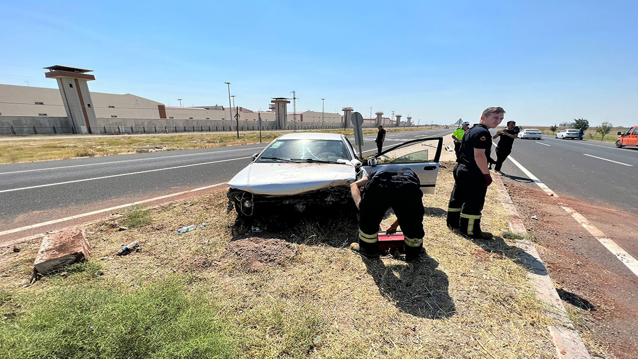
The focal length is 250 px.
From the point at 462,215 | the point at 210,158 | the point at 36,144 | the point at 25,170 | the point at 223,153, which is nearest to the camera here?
the point at 462,215

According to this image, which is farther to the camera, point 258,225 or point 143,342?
point 258,225

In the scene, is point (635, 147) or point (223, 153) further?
point (635, 147)

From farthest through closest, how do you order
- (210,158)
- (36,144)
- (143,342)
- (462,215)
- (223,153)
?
(36,144) > (223,153) > (210,158) > (462,215) > (143,342)

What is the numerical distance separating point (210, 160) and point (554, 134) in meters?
62.0

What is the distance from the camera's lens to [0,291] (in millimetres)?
2244

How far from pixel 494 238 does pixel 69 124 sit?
43770 millimetres

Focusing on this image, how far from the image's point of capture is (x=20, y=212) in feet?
14.5

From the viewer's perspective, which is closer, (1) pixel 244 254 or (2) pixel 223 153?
(1) pixel 244 254

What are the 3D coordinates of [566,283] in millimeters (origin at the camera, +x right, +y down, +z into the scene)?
(2671, 1120, 2668)

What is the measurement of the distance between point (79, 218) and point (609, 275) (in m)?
7.51

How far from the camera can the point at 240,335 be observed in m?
1.86

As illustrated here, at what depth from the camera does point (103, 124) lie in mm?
33594

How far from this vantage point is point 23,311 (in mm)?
2027

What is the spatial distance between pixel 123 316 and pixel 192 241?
1618 millimetres

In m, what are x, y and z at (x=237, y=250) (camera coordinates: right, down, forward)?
(-0.98, 0.85, 2.98)

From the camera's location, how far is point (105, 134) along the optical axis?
32.1 m

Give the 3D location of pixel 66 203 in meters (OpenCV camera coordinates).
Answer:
(-5.00, 0.48, 4.89)

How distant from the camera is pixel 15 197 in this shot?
5211mm

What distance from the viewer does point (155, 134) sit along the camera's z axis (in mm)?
34781

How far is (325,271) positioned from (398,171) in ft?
4.51

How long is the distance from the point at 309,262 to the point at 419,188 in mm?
1469

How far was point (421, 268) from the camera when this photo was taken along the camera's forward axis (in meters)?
2.79
